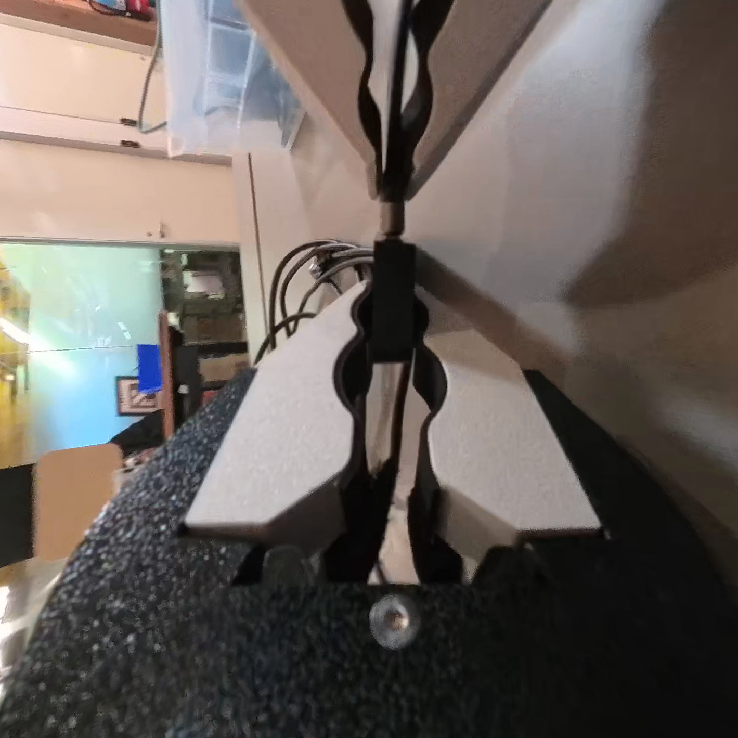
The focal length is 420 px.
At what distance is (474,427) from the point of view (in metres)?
0.081

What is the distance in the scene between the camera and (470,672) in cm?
4.8

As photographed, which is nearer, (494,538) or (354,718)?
(354,718)

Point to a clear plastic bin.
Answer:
(226,68)

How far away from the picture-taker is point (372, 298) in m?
0.122

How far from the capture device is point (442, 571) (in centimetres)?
17.6

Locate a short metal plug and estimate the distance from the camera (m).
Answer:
(391, 217), 0.122 m

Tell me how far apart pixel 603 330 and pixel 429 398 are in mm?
52

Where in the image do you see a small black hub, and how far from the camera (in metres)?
[392, 300], 0.110 metres

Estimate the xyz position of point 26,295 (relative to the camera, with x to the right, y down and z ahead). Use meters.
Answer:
(-2.737, -0.614, 3.475)

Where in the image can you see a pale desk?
(701, 208)

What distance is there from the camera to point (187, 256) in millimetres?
4018

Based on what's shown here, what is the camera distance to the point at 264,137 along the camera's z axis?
0.353 metres

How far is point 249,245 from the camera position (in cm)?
62.0

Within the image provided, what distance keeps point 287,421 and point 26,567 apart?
4510 millimetres

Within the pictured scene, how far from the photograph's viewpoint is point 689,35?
82 millimetres

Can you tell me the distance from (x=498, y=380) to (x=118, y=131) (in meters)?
4.960

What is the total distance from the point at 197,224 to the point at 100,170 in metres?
0.920

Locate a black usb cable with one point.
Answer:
(399,47)

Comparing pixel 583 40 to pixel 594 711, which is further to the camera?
pixel 583 40

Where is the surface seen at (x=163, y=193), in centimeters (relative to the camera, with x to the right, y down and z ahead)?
(-195.8, -169.6, 396.6)

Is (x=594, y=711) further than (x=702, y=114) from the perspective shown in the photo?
No
